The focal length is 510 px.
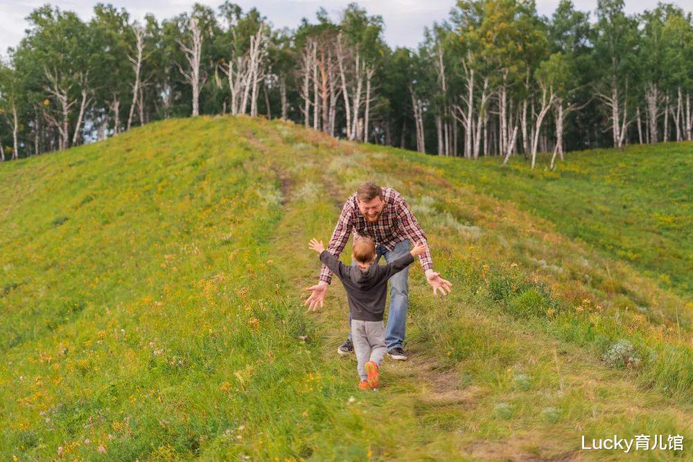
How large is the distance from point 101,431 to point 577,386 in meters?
5.73

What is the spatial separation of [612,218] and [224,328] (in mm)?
27219

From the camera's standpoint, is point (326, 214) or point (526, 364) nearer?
point (526, 364)

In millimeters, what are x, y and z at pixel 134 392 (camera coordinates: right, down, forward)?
(-3125, 2383, 7488)

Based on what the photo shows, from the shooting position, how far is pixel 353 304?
5852 mm

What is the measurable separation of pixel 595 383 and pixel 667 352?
4.62 feet

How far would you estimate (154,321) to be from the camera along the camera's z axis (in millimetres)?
9992

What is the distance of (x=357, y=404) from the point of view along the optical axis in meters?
5.02

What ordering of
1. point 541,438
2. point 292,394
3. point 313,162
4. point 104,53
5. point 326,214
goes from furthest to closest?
point 104,53 > point 313,162 > point 326,214 > point 292,394 > point 541,438

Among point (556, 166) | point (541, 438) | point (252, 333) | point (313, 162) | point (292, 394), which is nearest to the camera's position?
point (541, 438)

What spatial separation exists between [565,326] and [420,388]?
298 cm

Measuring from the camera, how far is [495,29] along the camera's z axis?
44.7 metres

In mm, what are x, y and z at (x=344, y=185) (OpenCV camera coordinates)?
(-61, -1607, 17828)

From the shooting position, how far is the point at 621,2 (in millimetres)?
52125

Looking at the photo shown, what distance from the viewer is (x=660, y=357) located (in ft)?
19.8

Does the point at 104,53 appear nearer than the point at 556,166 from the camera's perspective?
No

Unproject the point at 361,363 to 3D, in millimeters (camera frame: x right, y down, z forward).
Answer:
(166, 1478, 5637)

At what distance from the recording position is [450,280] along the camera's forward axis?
9.27m

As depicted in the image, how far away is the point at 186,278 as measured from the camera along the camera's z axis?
12094 mm

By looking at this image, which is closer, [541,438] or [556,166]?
[541,438]

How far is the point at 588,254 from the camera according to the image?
18.6 metres

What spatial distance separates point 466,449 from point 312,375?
213 centimetres

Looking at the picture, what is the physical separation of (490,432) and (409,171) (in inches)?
842
